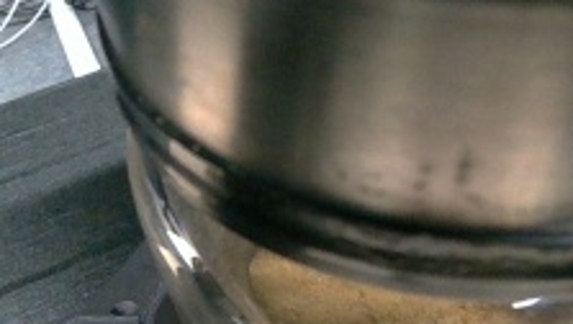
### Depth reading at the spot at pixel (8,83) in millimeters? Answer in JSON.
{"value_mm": 1638}

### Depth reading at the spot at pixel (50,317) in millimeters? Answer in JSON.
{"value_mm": 145}

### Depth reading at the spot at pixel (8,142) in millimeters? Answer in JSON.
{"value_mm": 200}

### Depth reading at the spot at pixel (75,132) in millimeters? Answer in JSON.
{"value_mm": 198}

